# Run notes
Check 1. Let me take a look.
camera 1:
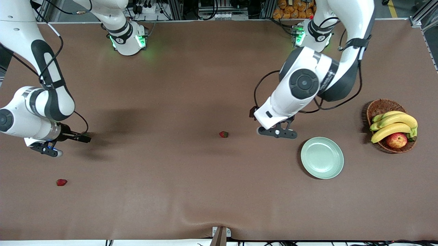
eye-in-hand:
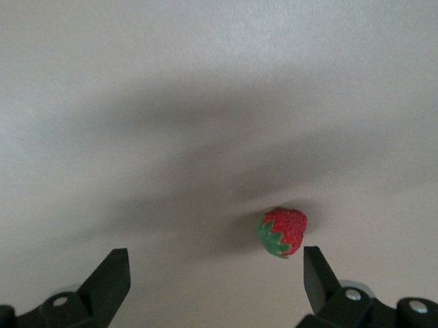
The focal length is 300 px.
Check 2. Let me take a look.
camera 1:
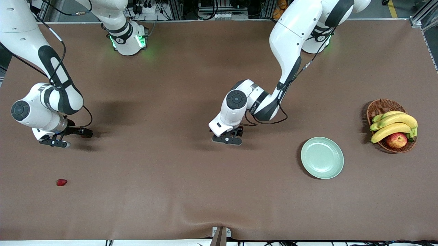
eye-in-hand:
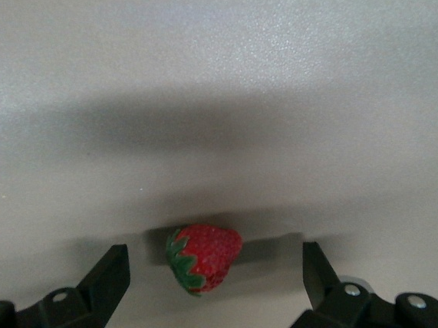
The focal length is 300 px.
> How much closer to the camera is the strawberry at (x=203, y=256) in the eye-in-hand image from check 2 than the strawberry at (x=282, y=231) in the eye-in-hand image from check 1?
6 cm.
